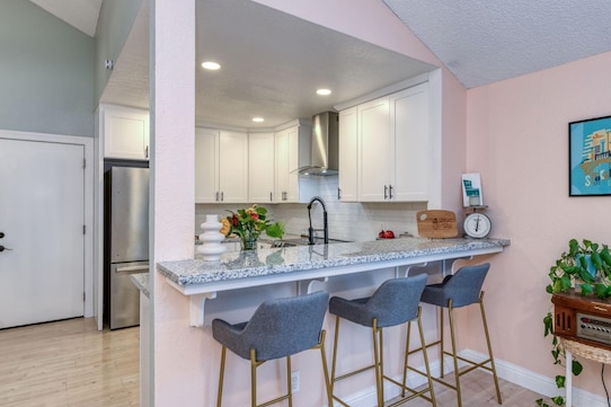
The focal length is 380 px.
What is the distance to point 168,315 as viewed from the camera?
1661 millimetres

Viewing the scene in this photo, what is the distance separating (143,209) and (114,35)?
1747mm

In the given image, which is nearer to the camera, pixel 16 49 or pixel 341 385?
pixel 341 385

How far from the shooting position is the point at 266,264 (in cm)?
162

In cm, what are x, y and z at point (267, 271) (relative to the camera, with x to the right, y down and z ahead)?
(-15, 28, 156)

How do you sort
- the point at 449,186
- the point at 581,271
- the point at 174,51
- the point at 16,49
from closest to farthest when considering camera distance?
1. the point at 174,51
2. the point at 581,271
3. the point at 449,186
4. the point at 16,49

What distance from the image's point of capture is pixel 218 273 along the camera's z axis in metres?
1.44

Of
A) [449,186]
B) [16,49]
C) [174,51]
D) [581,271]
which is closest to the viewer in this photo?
[174,51]

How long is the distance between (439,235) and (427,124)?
2.76ft

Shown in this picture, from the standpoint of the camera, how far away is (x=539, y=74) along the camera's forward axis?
2510mm

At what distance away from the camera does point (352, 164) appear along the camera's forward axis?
3.60 meters

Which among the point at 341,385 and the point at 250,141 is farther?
the point at 250,141

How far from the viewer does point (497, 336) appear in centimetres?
277

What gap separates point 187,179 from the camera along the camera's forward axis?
5.61 feet

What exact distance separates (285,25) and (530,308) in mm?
2474

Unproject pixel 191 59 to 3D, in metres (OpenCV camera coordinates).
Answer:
(-0.51, -0.65, 1.74)

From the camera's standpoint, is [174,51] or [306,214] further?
[306,214]

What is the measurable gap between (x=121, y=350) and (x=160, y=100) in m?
2.70

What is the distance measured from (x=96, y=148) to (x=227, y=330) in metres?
3.56

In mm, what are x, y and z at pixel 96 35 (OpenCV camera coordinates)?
(-2265, -1823, 4265)

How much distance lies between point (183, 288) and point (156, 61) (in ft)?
3.16

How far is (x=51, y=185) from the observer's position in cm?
424

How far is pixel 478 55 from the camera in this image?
2596mm
